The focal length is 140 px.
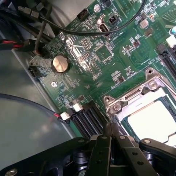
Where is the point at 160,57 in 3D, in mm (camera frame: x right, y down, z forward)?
(74, -31, 142)

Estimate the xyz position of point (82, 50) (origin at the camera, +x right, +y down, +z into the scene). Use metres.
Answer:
(-0.006, -0.043, 0.169)

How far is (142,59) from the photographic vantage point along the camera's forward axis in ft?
0.491

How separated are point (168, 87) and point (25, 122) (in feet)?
0.466

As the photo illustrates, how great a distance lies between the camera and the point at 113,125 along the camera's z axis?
0.145 metres

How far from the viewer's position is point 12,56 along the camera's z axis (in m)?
0.183

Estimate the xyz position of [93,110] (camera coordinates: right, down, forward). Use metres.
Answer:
(0.006, 0.027, 0.174)

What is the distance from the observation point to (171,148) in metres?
0.089

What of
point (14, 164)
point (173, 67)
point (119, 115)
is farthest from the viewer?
point (119, 115)

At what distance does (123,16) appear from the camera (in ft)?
0.487

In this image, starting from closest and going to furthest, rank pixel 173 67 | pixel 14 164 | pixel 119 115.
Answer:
pixel 14 164, pixel 173 67, pixel 119 115

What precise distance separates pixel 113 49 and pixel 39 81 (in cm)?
10.5

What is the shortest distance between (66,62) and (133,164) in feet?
0.426

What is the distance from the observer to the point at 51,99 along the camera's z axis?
0.193 m

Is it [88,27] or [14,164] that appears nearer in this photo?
[14,164]

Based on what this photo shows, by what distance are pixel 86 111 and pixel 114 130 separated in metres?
0.050

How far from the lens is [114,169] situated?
78 mm

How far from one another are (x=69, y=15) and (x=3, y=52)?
0.089 metres

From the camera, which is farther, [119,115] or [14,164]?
[119,115]

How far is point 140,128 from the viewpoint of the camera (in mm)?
154

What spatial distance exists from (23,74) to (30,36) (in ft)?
0.196

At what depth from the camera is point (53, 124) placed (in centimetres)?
17.4

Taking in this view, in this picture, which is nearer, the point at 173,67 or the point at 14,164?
the point at 14,164
